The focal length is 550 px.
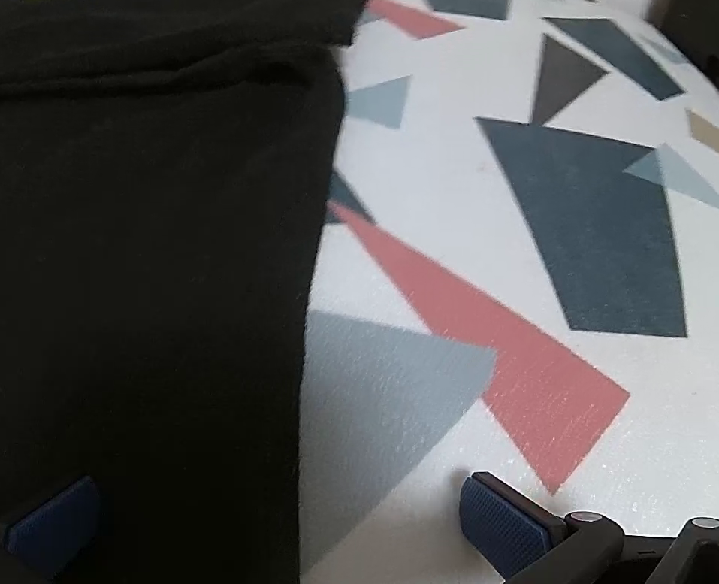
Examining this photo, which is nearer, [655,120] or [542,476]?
[542,476]

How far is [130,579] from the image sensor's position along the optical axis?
12.1 cm

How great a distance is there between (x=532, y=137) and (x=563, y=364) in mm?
144

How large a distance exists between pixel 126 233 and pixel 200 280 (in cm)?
4.0

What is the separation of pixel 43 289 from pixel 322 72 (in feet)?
0.565

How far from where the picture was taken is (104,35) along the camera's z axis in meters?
0.283

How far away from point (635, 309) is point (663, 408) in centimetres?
4.5

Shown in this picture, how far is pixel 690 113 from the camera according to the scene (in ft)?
1.142

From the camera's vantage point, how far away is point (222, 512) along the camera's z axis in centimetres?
13.6

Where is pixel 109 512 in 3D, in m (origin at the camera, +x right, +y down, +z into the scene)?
(-0.066, 0.059, 0.131)

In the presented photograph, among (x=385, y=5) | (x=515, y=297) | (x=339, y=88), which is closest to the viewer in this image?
(x=515, y=297)

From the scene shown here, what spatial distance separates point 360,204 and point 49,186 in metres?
0.134

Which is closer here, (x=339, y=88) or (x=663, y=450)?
(x=663, y=450)

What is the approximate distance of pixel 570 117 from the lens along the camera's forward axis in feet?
0.997

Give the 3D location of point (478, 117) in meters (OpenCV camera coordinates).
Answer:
(0.065, -0.093, 0.286)

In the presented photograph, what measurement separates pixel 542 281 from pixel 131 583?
0.177 meters

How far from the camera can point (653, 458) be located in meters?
0.166

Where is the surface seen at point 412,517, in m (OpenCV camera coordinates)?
(0.016, 0.062, 0.146)

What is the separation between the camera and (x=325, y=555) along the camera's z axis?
136mm

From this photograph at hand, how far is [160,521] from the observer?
0.132 meters

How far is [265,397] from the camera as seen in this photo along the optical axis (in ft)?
0.526

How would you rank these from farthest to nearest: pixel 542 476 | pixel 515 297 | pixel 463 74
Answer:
pixel 463 74 > pixel 515 297 > pixel 542 476

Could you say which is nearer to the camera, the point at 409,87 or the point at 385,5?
the point at 409,87
